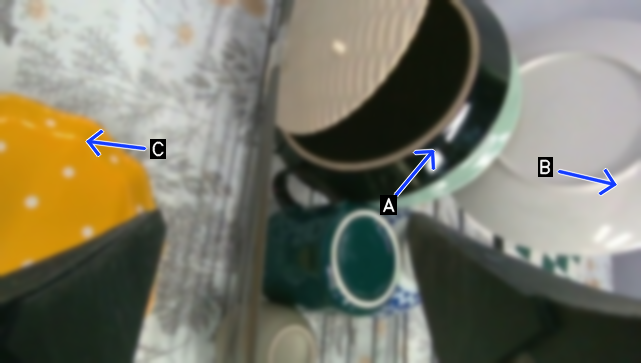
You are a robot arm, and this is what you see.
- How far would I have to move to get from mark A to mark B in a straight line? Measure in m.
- 0.132 m
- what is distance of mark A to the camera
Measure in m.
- 0.289 m
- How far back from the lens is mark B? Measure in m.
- 0.306 m
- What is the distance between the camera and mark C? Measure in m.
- 0.287 m
